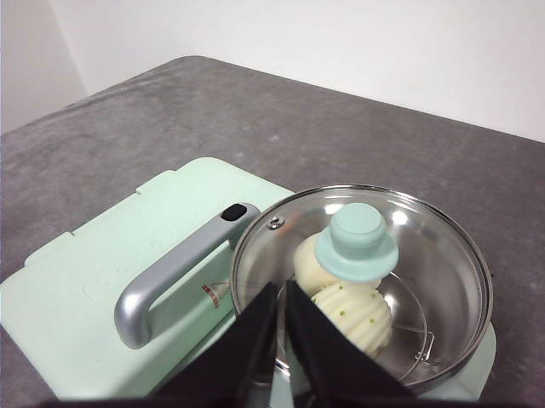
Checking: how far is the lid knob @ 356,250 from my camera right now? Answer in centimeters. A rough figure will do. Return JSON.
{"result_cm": 21}

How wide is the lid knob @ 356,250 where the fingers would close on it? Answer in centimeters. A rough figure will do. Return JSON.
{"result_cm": 4}

